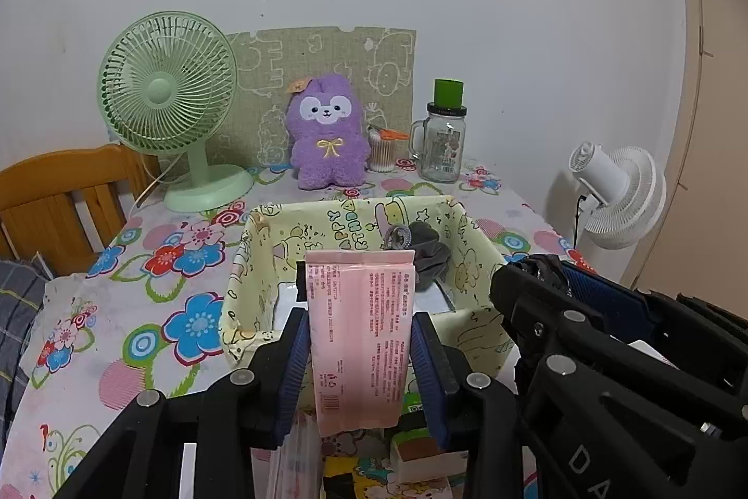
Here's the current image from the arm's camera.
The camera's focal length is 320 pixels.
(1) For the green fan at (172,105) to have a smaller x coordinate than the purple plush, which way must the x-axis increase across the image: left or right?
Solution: right
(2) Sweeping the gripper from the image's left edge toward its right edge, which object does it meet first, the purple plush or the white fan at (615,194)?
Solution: the purple plush
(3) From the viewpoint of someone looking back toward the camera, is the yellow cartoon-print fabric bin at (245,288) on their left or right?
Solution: right
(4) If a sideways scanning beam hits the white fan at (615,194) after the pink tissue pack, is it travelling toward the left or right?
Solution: right
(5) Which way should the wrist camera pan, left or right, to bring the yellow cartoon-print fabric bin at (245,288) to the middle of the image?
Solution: left
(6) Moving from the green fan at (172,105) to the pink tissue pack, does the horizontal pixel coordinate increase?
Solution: yes
